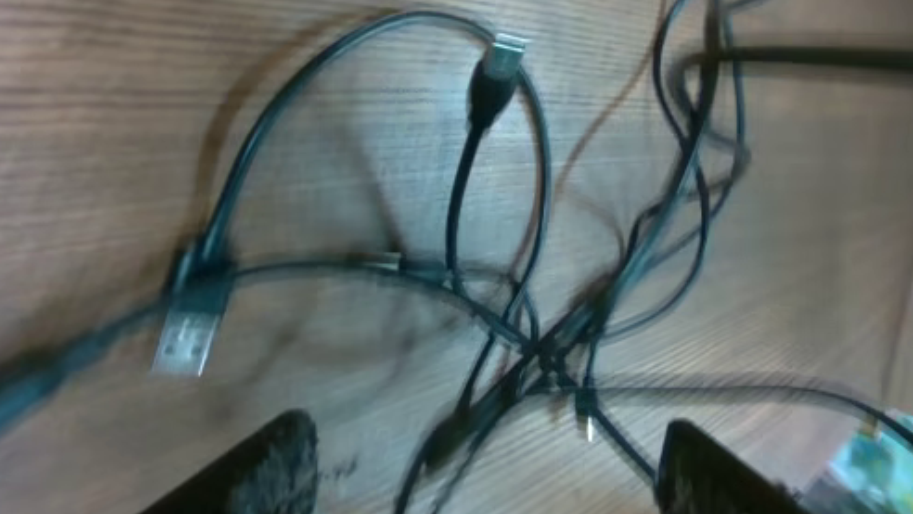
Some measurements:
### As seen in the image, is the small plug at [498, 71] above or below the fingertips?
above

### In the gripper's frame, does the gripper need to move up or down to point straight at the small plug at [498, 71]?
up

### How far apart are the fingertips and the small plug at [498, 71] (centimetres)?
13.4 cm

